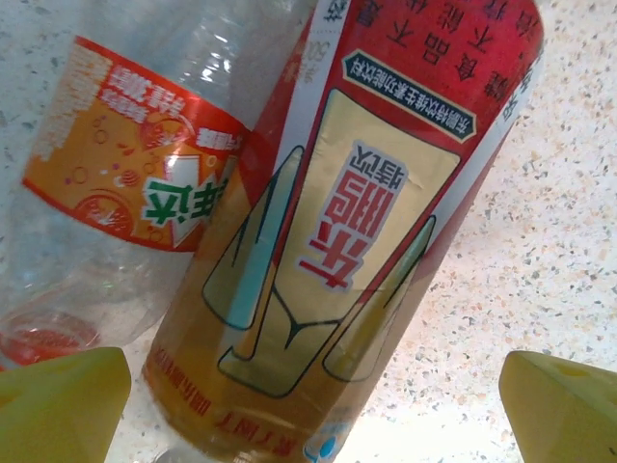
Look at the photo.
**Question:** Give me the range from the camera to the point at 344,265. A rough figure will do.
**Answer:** 9 cm

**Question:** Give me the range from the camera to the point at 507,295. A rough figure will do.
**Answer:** 16 cm

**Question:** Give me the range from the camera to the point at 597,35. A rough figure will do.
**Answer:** 17 cm

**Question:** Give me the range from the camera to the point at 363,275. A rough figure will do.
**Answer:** 9 cm

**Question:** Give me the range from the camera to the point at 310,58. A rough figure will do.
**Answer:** 9 cm

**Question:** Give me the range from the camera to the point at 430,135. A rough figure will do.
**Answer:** 9 cm

